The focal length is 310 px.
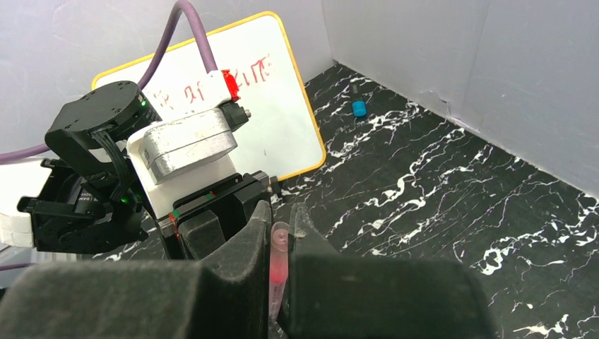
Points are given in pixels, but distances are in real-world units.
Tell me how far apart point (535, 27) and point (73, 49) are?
71.2 cm

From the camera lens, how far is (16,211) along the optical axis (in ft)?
0.748

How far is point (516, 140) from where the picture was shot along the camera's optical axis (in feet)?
1.611

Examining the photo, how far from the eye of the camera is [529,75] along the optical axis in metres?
0.424

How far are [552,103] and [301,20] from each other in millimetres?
540

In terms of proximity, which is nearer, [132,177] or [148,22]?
[132,177]

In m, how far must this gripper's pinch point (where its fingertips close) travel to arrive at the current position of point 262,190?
0.054

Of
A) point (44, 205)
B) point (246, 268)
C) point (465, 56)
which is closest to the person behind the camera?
point (246, 268)

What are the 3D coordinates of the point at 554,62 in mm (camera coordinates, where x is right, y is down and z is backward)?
(327, -142, -389)

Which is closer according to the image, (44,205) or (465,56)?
(44,205)

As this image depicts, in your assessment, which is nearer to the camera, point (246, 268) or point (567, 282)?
point (246, 268)

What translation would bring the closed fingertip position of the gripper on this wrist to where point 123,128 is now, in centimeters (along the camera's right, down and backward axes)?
(-10.8, -4.7, -5.1)

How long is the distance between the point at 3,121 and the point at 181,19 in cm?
36.3

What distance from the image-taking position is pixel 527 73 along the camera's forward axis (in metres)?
0.425

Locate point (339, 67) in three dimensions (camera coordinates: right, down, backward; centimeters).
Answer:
(10.2, -27.2, -78.9)

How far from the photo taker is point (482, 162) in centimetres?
50.9

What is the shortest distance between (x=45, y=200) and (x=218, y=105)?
17.9cm

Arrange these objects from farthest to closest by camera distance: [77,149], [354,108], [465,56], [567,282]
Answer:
[354,108]
[465,56]
[567,282]
[77,149]

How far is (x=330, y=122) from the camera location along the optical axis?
2.176ft

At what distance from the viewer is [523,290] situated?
1.237 feet

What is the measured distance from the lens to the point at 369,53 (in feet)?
2.263

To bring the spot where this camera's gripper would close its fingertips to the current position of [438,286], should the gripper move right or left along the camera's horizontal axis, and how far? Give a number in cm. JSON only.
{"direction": "right", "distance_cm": 2.2}

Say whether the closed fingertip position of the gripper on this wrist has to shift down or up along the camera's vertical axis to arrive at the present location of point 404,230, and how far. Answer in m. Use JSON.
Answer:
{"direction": "down", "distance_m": 0.071}

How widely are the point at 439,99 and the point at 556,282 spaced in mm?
353

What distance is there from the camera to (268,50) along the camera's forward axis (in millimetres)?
512

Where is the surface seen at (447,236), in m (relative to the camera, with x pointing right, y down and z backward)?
(0.215, 0.093, -0.443)

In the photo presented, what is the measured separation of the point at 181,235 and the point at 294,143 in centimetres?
38.4
